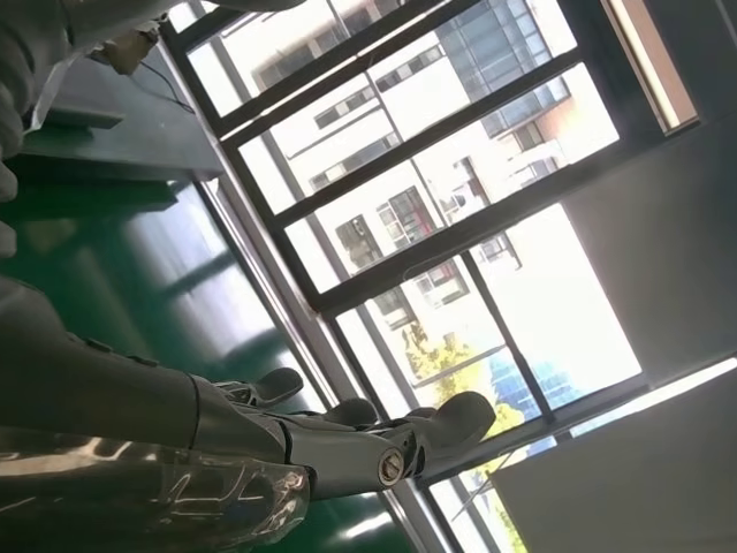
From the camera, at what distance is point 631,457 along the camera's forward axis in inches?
112.91

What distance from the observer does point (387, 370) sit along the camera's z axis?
3.558 metres

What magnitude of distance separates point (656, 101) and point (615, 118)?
22.2 cm

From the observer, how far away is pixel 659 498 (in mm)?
2843

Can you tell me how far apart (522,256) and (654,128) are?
3.379 feet

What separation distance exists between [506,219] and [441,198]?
43.7 cm

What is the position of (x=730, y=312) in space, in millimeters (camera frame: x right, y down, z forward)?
(2003, 201, 2766)

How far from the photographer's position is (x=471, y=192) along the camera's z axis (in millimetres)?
3244

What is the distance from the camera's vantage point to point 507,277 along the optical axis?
3277 millimetres

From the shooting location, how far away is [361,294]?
11.481ft

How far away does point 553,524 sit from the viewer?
300.0 cm

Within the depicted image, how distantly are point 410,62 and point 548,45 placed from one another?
84.7cm

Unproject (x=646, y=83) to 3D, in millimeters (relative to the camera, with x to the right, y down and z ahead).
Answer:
(1576, -1095, 2843)

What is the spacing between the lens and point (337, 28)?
334.3 cm

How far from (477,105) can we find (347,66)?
91.7 cm

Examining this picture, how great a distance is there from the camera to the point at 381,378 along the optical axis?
357.3 centimetres

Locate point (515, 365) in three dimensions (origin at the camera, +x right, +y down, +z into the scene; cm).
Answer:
(97.9, 59.7, 332.8)

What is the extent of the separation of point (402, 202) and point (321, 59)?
3.658 ft
